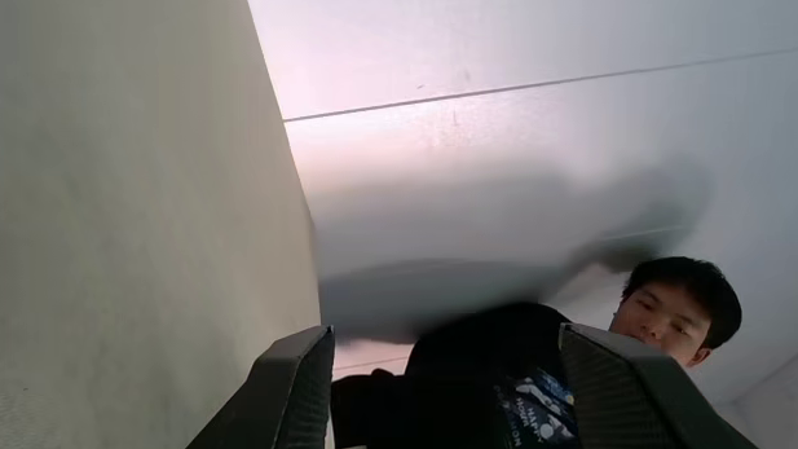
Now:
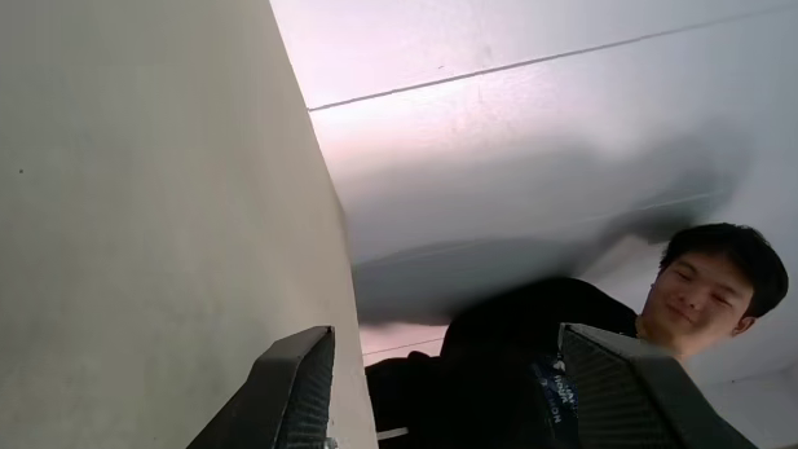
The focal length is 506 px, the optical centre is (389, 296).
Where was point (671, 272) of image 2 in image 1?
[634, 301]
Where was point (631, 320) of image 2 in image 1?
hidden
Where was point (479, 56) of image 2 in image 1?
[457, 79]
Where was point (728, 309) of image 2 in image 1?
[687, 340]
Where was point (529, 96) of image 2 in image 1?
[504, 121]
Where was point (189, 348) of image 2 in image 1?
[142, 355]
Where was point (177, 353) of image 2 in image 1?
[129, 360]
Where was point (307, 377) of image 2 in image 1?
on the gripper
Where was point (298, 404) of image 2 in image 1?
on the gripper
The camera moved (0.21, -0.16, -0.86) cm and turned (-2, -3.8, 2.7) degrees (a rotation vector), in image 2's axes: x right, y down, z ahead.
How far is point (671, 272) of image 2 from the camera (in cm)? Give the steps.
In image 1: (634, 301)
Lens distortion: small
With the camera's turn undone = (634, 301) rotated by (2, 3.8, -2.7) degrees = (677, 270)
Disparity in x = 677 - 671 = 6 px, too small to triangulate
Depth by eye: about 84.1 cm
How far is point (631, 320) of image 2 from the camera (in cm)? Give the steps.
In image 1: hidden, so can't triangulate
Depth by eye: about 89.4 cm
